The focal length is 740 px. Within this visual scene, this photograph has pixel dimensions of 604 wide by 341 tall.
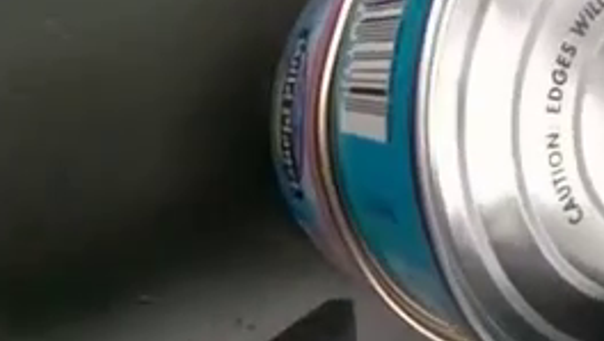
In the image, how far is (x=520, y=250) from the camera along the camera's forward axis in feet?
0.293

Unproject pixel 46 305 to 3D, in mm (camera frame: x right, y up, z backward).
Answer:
(-46, -25, -143)

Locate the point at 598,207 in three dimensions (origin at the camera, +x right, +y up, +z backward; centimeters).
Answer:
(3.8, -0.5, -9.2)

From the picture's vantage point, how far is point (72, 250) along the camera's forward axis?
0.144 metres

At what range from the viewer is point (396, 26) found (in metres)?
0.090

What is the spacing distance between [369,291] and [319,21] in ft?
0.208

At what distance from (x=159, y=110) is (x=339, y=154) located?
0.180ft

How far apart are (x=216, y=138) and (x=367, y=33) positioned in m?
0.060

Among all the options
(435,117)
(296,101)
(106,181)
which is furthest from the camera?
(106,181)

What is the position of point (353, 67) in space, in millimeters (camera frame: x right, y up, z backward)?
(7, 14, -100)

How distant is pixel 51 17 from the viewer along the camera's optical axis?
5.58 inches

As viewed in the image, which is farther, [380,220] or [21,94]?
[21,94]

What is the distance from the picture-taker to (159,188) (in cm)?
14.8

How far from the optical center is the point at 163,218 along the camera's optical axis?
148mm

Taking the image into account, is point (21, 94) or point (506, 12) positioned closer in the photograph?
point (506, 12)

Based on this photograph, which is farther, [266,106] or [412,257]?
[266,106]

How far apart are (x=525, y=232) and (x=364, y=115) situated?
0.082ft

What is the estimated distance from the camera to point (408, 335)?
6.48 inches

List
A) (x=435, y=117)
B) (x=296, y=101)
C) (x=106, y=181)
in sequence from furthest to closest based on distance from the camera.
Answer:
1. (x=106, y=181)
2. (x=296, y=101)
3. (x=435, y=117)

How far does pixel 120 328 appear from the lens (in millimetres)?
147

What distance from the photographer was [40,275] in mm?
143

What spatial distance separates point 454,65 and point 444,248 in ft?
0.070

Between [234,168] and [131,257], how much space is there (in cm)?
2.6
